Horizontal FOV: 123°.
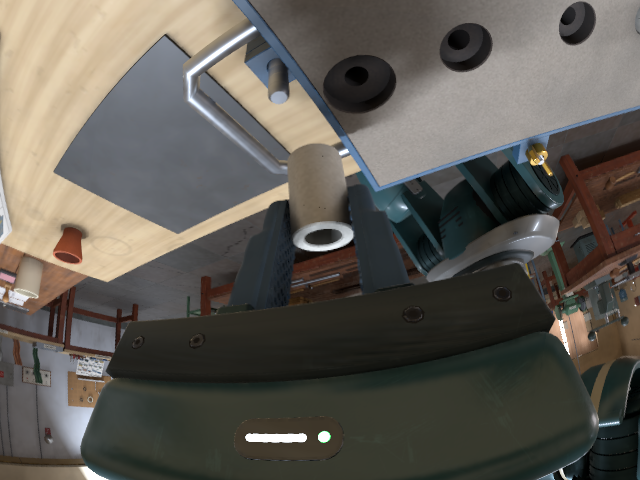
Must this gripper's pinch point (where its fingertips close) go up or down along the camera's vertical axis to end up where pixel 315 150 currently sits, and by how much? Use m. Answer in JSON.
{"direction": "up", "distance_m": 0.029}

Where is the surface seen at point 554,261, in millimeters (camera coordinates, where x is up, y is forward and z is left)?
(-321, 3467, -3506)

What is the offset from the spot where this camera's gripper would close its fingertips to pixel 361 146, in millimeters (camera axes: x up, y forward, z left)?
(46, 36, -27)

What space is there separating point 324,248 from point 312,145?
53 mm

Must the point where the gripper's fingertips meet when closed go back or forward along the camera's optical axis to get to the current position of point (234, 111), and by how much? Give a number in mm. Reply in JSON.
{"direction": "forward", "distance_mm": 103}

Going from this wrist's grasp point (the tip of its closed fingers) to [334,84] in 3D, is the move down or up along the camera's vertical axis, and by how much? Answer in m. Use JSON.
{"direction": "up", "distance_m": 0.072}

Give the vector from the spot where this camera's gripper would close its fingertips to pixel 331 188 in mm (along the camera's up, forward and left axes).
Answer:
(8, -16, -5)

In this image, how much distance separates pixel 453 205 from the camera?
509 millimetres

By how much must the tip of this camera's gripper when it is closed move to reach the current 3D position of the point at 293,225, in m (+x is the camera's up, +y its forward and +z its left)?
(-0.009, -0.016, 0.013)

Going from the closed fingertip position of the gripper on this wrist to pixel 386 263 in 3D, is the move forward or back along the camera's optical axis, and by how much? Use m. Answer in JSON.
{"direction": "back", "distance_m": 0.061}

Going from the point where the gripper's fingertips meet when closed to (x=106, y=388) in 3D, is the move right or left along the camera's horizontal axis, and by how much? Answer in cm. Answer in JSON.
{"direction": "left", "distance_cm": 5.5}

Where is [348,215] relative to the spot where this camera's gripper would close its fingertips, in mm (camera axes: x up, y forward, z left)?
(-5, -17, -12)

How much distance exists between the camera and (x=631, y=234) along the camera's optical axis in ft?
3.890

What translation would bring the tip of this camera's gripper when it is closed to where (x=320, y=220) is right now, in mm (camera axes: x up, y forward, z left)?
(-7, -25, 0)

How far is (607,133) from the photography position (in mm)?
1329

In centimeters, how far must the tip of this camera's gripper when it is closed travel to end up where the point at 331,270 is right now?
219.6

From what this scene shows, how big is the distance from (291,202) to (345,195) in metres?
0.026

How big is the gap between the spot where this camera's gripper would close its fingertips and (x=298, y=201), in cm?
1.9

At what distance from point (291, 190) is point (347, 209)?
0.096 ft

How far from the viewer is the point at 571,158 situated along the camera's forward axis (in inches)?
63.53
